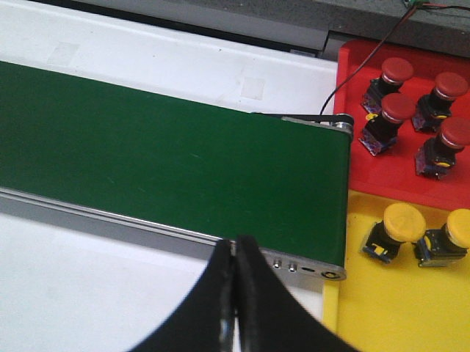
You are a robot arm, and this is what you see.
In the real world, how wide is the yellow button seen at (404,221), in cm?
3.6

